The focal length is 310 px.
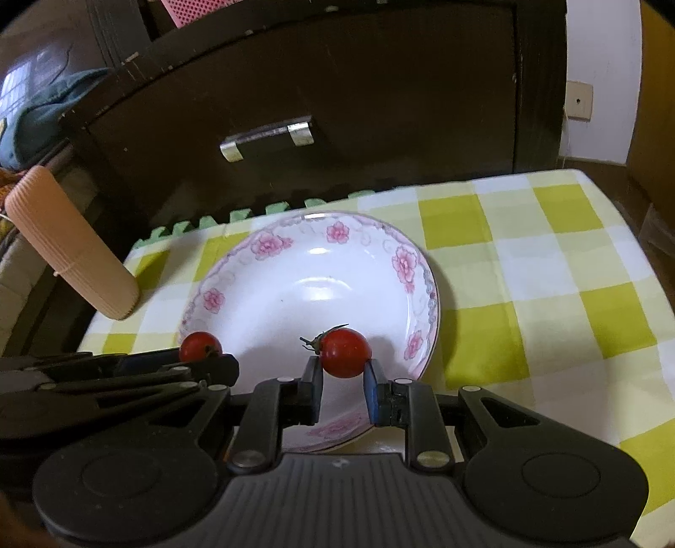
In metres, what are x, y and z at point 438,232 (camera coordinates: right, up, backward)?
(0.080, 0.050, -0.243)

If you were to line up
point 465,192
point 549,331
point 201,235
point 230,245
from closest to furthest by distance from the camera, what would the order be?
1. point 549,331
2. point 465,192
3. point 230,245
4. point 201,235

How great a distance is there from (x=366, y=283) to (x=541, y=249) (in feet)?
0.462

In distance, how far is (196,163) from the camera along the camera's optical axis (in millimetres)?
288

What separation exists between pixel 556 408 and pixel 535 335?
0.051 meters

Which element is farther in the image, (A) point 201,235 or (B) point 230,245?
(A) point 201,235

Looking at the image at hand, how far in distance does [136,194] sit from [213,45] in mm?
222

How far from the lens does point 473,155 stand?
247 mm

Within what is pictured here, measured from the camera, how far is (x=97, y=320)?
29.5cm

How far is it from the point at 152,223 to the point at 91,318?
0.499ft

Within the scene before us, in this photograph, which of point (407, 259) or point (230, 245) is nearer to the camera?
point (407, 259)

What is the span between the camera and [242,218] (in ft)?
1.060

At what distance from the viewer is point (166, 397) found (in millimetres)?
79

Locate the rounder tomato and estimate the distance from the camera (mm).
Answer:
[345,353], 135 mm

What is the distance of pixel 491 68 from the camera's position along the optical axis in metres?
0.179

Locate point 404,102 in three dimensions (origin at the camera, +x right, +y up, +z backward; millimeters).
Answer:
(53, 156, -220)

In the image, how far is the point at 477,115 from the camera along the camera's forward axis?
0.708ft

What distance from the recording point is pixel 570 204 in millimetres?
215
